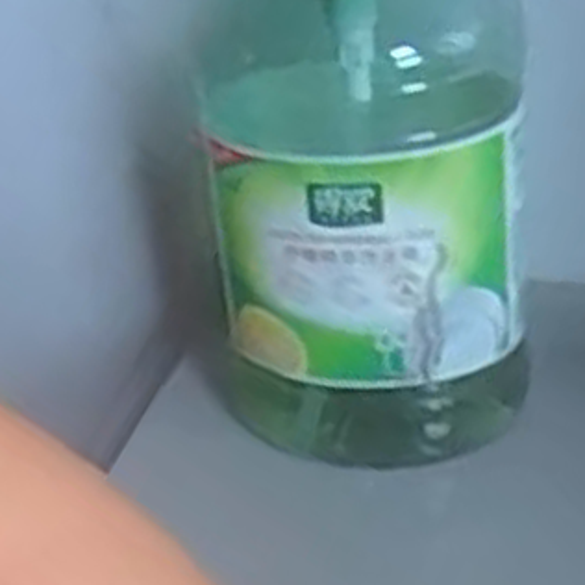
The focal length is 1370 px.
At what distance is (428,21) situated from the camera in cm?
48.8

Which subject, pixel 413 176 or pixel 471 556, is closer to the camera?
pixel 413 176

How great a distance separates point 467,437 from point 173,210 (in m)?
0.167

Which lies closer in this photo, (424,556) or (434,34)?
(434,34)

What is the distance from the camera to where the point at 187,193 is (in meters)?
0.614

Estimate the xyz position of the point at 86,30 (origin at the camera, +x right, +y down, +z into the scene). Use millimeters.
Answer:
(-92, -117, 605)

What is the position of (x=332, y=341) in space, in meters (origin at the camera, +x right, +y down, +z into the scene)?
(0.015, 0.019, 0.526)

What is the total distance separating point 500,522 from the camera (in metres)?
0.597

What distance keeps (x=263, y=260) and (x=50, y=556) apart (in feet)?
0.685

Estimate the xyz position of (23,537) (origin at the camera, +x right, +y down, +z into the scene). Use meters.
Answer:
(-0.065, 0.059, 0.332)

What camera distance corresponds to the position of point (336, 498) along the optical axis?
60.5 centimetres

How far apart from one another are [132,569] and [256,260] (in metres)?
0.207

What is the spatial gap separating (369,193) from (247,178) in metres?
0.048

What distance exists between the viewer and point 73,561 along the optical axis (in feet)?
1.089

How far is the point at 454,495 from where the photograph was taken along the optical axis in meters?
0.602

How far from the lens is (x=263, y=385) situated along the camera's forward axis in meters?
0.603

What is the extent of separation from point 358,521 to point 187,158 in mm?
176

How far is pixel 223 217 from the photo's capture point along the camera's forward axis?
524mm

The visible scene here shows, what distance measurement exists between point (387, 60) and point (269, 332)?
0.388ft

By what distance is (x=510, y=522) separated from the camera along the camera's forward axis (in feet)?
1.955

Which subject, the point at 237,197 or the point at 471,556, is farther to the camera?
the point at 471,556
